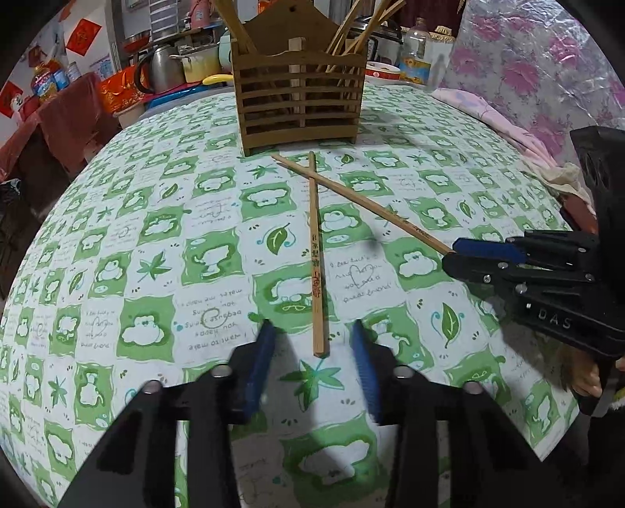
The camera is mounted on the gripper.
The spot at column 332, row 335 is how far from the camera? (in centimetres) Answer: About 12.4 centimetres from the camera.
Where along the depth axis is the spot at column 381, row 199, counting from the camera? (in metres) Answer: The depth is 0.198 metres.
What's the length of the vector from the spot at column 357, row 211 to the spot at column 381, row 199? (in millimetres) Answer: Straight line: 32 millimetres.
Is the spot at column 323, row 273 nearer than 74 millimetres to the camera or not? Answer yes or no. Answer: No
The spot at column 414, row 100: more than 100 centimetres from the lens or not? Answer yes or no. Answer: No
